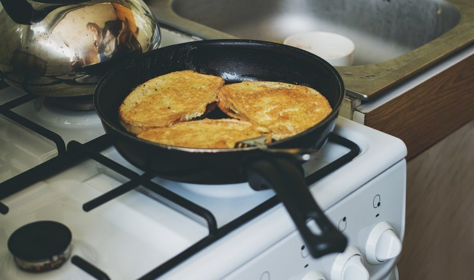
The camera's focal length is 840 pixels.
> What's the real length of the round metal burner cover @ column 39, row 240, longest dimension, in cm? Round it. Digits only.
6
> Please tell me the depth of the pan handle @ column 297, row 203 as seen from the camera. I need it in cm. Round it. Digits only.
73
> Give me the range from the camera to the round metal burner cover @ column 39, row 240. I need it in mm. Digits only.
799
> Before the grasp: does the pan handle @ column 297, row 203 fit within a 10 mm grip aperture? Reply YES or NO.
NO.
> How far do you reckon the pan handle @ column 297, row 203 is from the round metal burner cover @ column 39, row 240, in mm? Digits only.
251
